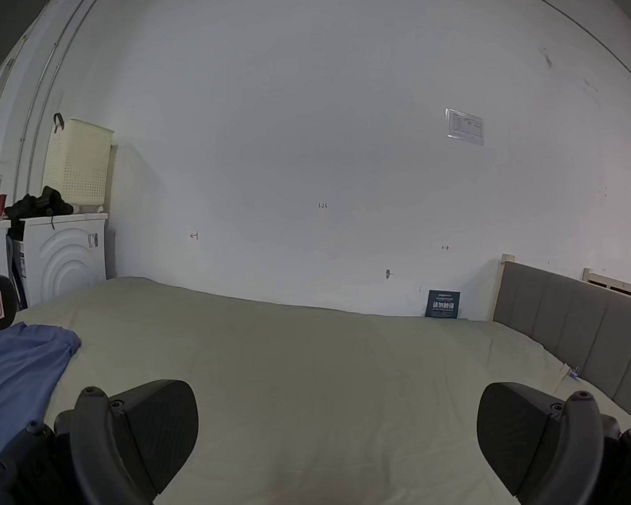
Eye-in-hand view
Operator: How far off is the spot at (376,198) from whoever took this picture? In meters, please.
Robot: 1.121
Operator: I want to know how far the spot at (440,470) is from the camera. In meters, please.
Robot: 0.284
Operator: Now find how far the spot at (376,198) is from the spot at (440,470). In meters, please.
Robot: 1.044
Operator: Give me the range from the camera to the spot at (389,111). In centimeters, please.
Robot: 106.9
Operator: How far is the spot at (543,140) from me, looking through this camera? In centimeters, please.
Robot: 97.4
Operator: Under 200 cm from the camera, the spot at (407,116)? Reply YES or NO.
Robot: YES.
